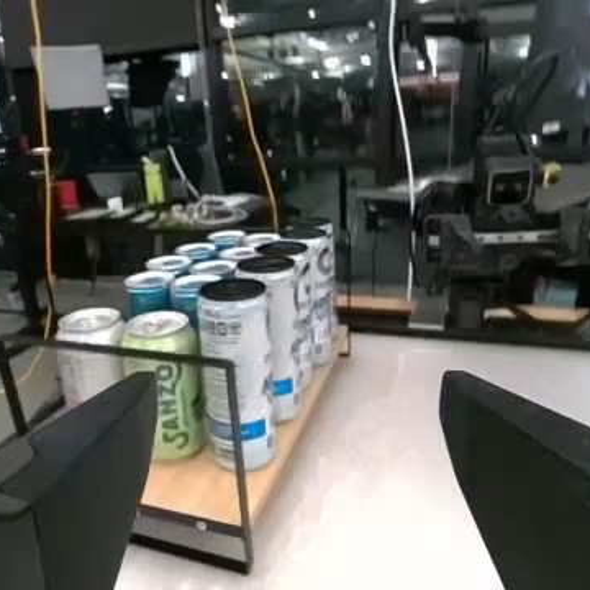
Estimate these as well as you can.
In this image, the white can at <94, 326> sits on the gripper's left.
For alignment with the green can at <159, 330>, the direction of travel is left.
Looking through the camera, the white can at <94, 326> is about 45 centimeters away.
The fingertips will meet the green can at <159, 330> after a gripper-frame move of 8 centimeters to the left, 12 centimeters down and 31 centimeters forward.
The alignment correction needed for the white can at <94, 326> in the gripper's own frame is 14 centimeters to the left and 12 centimeters down.
